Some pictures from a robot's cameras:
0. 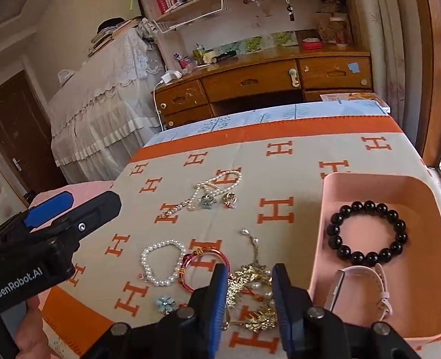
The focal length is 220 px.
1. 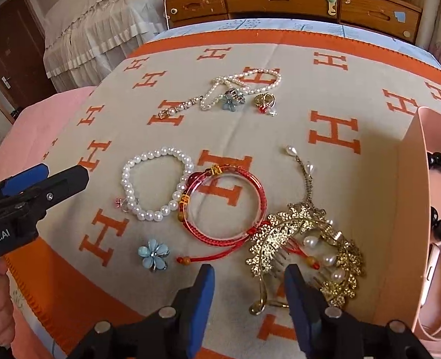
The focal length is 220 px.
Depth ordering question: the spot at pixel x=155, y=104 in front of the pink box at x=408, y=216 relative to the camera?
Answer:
No
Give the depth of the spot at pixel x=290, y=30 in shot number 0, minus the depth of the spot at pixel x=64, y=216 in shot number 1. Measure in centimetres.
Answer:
98.3
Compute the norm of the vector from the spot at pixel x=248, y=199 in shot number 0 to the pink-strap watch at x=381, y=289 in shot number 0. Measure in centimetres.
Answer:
21.0
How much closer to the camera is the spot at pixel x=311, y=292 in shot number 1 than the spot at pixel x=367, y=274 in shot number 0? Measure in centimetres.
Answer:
7.7
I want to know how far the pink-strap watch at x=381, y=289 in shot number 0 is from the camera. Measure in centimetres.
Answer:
13.3
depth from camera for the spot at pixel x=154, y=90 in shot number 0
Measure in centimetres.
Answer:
121.6
